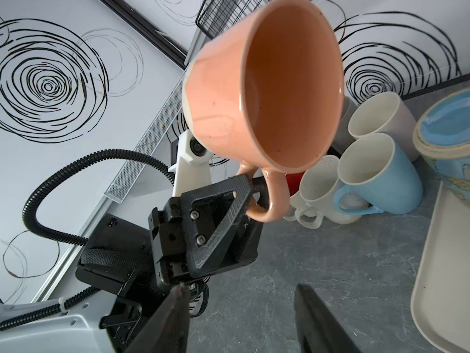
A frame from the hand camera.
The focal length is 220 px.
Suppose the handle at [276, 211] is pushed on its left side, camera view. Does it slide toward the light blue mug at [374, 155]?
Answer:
yes
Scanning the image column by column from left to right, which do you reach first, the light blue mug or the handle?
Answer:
the handle
